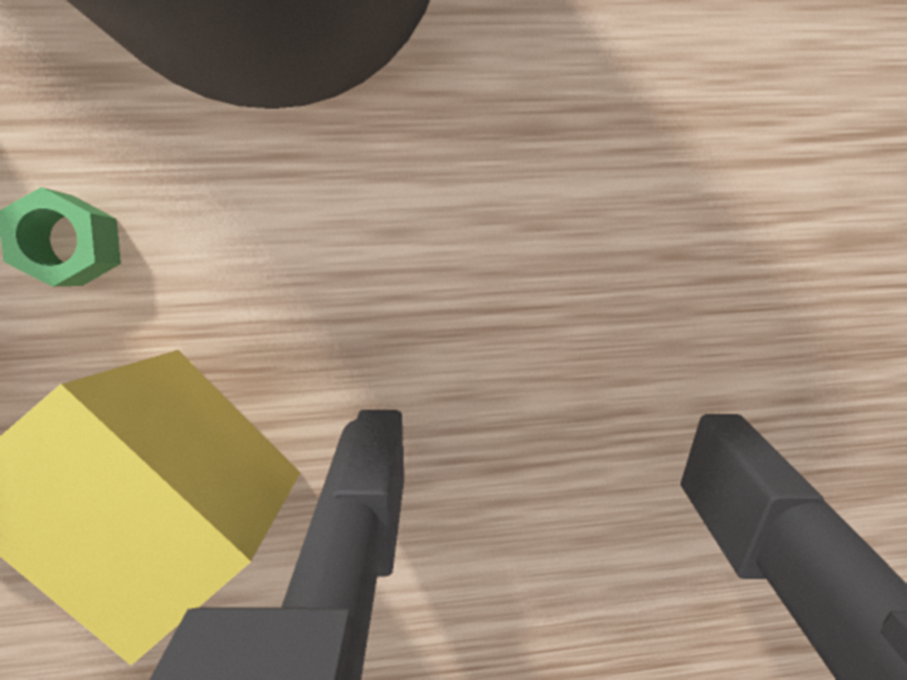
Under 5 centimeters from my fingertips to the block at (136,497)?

No

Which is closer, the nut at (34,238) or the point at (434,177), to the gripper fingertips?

It would be the point at (434,177).

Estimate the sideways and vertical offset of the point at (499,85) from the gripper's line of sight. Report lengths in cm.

Slide 1.2 centimeters left and 8.6 centimeters up.

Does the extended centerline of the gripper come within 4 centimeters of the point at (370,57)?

No

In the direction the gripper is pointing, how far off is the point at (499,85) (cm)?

About 4.0 centimeters along the axis.

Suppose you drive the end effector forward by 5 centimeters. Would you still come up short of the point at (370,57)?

No

